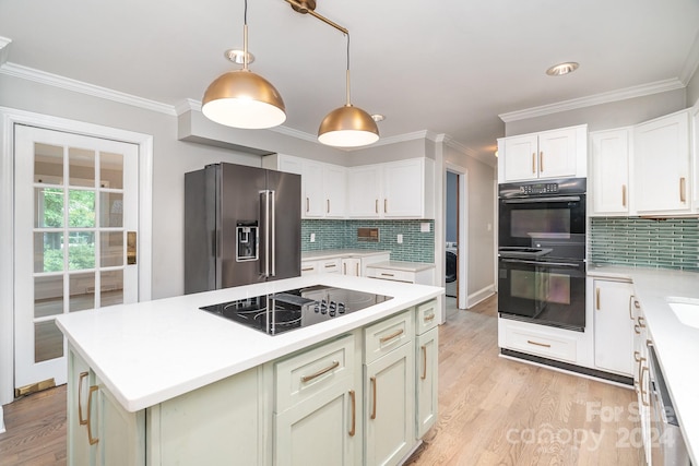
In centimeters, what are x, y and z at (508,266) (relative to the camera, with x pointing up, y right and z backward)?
(-30, 143, -302)

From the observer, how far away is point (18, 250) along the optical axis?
95.7 inches

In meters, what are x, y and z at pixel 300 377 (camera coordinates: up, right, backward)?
(-0.48, -0.16, -1.13)

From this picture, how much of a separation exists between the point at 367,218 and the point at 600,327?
2.66m

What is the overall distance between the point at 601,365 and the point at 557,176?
154cm

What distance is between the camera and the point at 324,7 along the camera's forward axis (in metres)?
1.73

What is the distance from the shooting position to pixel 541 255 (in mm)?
2832

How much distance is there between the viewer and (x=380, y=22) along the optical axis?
1858mm

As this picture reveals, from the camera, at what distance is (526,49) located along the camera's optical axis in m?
2.14

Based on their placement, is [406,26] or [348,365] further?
[406,26]

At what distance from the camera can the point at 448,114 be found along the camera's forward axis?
3.34 meters

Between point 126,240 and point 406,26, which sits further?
point 126,240

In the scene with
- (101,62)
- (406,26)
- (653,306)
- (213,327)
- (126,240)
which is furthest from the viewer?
(126,240)

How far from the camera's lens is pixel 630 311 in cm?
246

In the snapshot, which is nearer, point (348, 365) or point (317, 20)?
point (348, 365)

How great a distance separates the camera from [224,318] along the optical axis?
1.35m

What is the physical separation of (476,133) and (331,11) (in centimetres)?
280

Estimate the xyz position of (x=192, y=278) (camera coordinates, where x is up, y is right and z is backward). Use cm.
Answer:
(-42, -143, -307)

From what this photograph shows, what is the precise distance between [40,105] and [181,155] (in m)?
1.01

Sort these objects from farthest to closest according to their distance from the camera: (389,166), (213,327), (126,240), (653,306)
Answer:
(389,166), (126,240), (653,306), (213,327)

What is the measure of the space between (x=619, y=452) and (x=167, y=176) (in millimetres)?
3835

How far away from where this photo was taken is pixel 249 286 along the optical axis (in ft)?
6.57

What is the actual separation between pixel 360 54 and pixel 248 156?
2027mm
